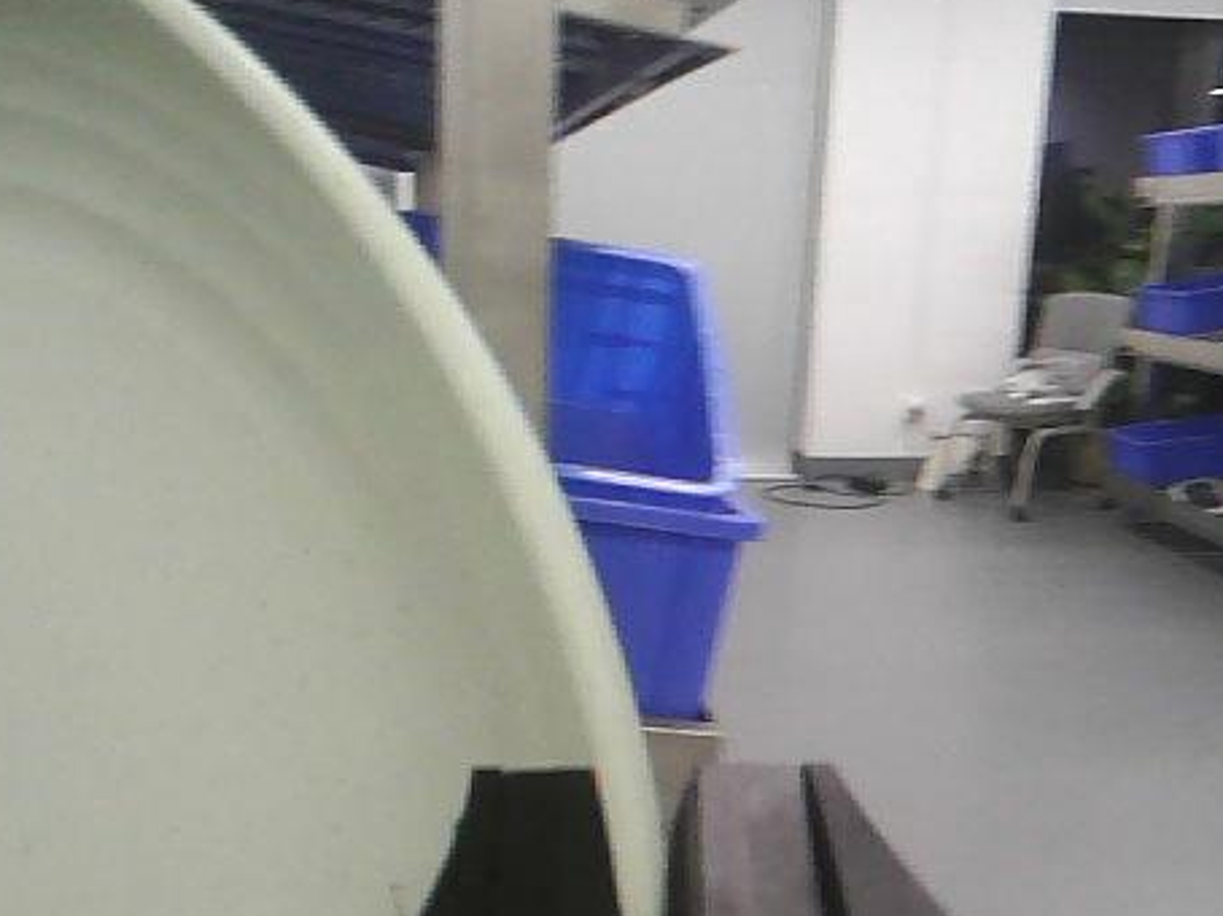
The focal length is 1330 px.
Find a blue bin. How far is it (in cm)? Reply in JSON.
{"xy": [642, 529], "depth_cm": 86.9}
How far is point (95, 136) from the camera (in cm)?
14.0
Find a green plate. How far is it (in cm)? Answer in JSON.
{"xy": [117, 650], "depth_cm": 14.7}
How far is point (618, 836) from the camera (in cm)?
9.7
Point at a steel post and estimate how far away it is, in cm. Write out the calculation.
Location: (499, 165)
Edge pixels: (436, 161), (550, 163)
Size in the image = sqrt((550 - 436)^2 + (163 - 161)^2) = 114 px
Physical size: about 6.4 cm
Distance from the camera = focal length * physical size / size in the image = 1330 * 6.4 / 114 = 74.7 cm
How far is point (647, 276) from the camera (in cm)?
109.9
